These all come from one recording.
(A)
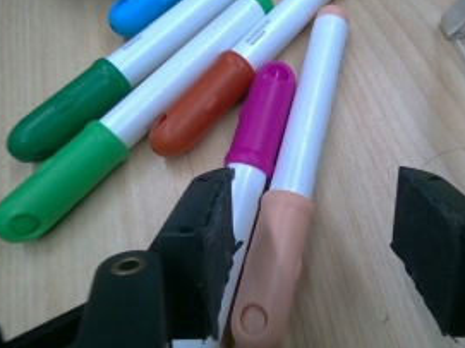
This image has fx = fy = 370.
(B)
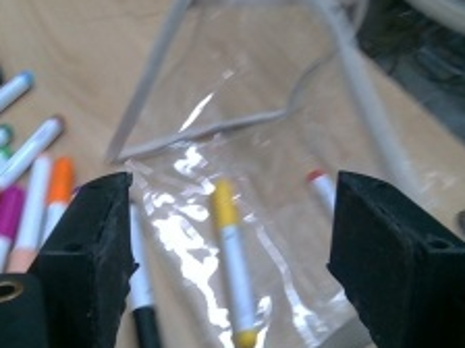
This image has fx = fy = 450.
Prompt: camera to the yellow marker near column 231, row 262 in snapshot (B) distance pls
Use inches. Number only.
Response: 13.1

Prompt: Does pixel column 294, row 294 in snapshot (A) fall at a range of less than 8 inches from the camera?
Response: Yes.

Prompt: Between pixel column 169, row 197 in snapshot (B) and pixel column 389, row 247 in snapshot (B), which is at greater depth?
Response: pixel column 169, row 197 in snapshot (B)

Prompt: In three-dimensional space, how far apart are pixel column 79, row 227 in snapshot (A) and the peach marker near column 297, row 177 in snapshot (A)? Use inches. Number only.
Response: 3.1

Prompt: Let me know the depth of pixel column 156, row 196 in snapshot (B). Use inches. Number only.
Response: 14.3

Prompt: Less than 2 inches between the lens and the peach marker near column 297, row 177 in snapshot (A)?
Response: No.

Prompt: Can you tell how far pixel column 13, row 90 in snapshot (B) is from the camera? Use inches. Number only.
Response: 14.9

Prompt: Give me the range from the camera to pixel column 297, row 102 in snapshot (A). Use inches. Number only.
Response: 5.2

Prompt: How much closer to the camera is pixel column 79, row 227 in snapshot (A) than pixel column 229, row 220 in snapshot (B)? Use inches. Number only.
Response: 8.4

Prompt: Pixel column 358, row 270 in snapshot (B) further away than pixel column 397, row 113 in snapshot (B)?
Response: No.

